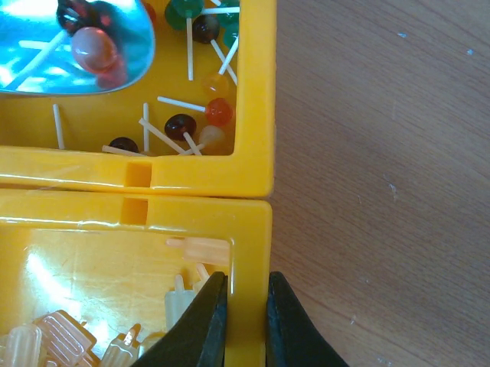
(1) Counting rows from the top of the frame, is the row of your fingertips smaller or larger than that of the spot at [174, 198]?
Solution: larger
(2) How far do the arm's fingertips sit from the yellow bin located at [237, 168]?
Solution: 1.7 in
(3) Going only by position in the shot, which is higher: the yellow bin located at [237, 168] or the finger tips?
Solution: the yellow bin located at [237, 168]
